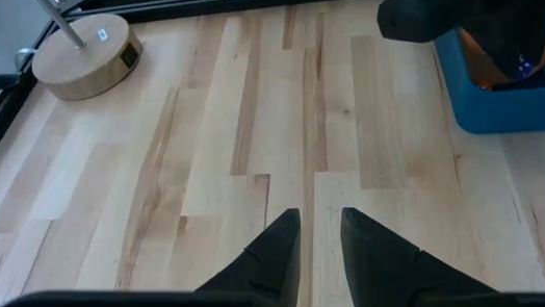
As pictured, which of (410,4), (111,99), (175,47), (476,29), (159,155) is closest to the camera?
(410,4)

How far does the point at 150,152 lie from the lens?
388 mm

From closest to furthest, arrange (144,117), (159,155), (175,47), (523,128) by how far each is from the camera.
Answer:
(523,128), (159,155), (144,117), (175,47)

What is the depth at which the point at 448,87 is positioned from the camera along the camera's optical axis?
13.45 inches

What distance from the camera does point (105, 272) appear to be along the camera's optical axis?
1.041ft

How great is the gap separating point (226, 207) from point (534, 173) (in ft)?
0.928

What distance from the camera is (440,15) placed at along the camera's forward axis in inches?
8.19

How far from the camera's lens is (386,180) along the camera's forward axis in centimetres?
31.0

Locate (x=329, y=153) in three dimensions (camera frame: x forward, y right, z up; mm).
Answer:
(339, 58, 0)

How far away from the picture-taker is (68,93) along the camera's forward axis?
45.6 cm

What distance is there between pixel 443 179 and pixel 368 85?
0.136 metres

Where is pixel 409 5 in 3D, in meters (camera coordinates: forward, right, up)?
(0.212, 0.088, 0.095)

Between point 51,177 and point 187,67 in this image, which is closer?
point 51,177

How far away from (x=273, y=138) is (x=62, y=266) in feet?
0.786

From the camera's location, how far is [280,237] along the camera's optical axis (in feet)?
0.265

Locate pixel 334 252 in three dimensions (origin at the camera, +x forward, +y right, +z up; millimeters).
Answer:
(284, 53, -84)

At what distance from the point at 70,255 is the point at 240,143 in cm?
20.0

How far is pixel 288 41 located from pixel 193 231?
27.1cm

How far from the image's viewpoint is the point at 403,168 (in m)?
0.313

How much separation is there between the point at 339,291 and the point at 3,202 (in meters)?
0.380

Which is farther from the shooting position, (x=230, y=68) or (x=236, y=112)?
(x=230, y=68)

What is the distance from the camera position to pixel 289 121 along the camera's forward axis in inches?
14.66

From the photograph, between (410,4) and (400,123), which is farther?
(400,123)
